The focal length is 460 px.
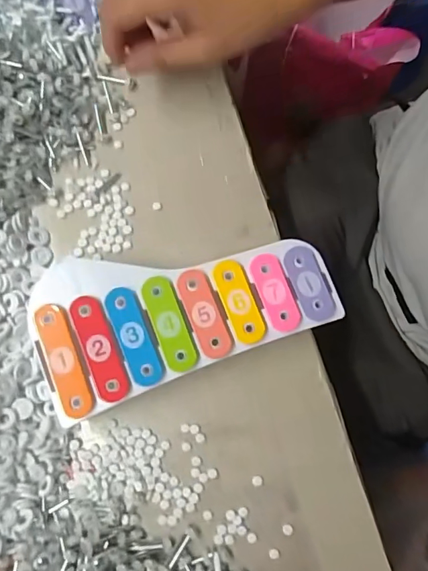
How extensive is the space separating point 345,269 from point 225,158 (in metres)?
0.168

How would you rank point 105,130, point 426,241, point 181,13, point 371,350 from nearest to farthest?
point 181,13 < point 426,241 < point 105,130 < point 371,350

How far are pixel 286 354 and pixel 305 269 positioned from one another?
3.04 inches

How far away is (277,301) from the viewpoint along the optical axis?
34.6cm

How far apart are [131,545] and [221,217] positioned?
27.0 centimetres

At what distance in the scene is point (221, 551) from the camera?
1.162ft

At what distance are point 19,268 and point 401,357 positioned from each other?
0.354 m

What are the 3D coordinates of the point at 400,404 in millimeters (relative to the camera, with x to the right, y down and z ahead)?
(179, 114, 441)

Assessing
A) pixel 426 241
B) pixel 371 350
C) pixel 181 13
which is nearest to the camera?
pixel 181 13

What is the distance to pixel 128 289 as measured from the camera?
0.346 metres

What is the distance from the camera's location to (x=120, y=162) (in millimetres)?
401

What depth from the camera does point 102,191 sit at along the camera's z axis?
15.52 inches

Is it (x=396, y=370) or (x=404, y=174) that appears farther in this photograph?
(x=396, y=370)

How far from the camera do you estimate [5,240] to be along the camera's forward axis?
367mm

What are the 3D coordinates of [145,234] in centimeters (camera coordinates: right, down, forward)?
(-5.8, -4.3, 39.0)

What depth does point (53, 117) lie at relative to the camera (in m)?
0.389

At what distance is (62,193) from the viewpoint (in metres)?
0.398

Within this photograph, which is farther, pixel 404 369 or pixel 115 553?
pixel 404 369

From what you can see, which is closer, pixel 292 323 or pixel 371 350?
pixel 292 323

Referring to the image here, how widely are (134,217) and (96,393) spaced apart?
0.149m

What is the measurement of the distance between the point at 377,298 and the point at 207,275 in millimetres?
198

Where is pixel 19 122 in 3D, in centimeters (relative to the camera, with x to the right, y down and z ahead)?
(-15.6, -13.1, 36.8)

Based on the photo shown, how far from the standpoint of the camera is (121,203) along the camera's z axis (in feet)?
1.290
